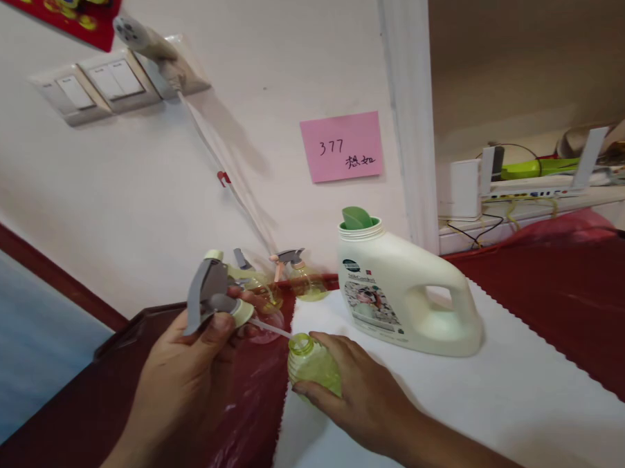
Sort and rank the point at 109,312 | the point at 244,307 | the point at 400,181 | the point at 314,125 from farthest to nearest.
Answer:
the point at 109,312 → the point at 400,181 → the point at 314,125 → the point at 244,307

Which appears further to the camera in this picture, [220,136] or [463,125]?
[463,125]

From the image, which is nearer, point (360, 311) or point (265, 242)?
point (360, 311)

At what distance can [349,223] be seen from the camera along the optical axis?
270mm

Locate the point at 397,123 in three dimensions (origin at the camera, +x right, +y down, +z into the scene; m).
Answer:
(0.149, -0.256, 0.381)

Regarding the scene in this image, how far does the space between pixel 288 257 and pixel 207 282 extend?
262 mm

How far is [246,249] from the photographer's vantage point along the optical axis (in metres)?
0.522

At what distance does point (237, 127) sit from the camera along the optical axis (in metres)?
0.388

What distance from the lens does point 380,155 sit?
411 mm

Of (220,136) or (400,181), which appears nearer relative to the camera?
(220,136)

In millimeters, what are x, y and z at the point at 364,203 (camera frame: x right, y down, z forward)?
(110, -87, 465)

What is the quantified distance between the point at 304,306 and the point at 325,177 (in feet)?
1.201

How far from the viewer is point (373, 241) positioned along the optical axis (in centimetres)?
26.0

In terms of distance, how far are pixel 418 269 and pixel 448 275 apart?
0.037 meters

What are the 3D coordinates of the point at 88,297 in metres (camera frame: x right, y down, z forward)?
(-0.622, 0.235, 0.616)

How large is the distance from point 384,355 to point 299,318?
0.606ft

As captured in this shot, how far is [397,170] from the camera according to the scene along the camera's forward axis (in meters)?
0.426

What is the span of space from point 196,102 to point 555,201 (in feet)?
2.606

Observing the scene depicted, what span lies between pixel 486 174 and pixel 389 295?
21.31 inches

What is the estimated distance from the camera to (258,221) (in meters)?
0.484

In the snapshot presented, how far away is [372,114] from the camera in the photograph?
1.243ft

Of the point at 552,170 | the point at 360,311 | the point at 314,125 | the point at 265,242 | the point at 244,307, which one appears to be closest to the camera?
the point at 244,307

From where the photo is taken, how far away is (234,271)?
0.218 m
